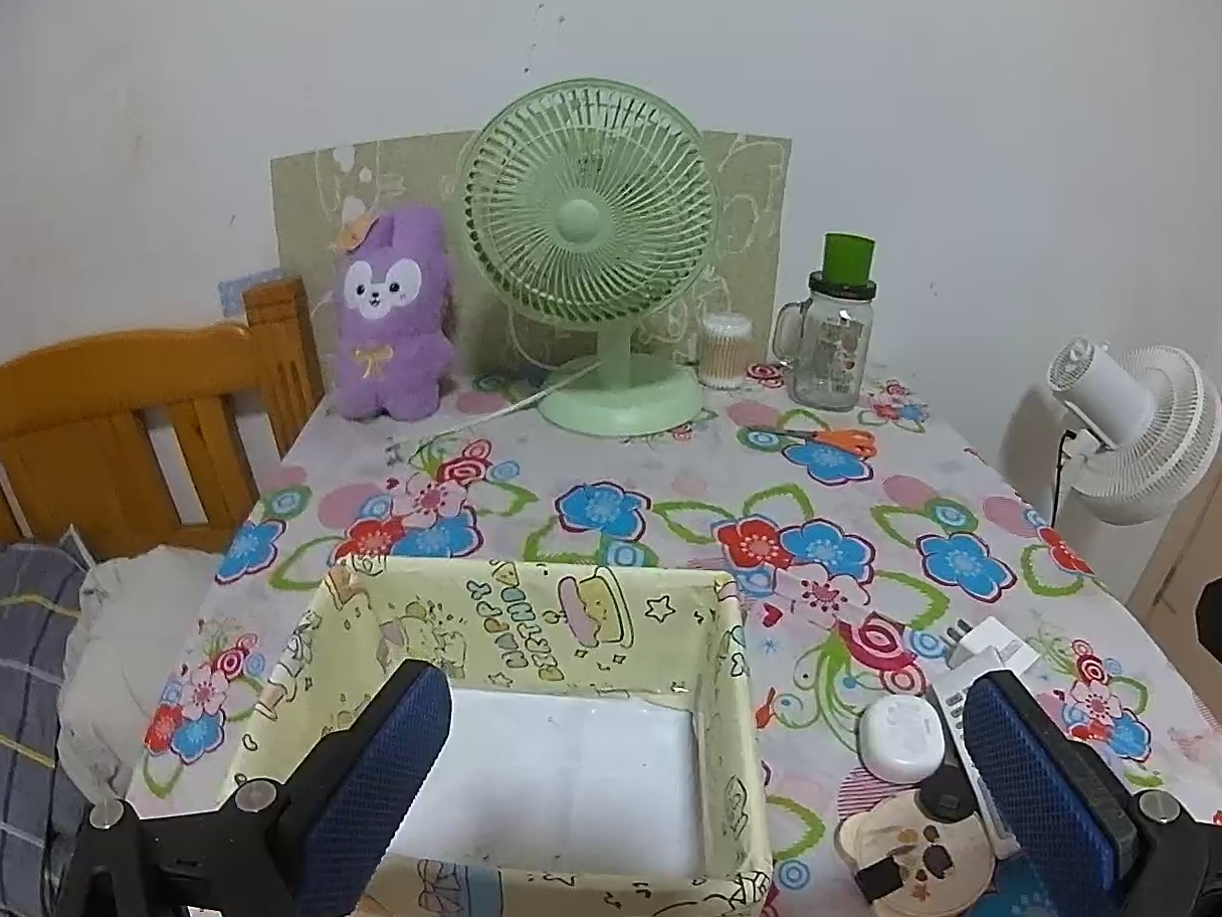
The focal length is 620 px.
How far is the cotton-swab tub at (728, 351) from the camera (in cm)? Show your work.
Physical size ≈ 8.6 cm
Opposite edges: (725, 312), (725, 388)
Size in pixels = 388 − 312 = 76 px
Depth = focal length × physical size / size in pixels = 620 × 8.6 / 76 = 70.2 cm
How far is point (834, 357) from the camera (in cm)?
63.1
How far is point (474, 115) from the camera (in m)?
0.536
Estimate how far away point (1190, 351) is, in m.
0.924
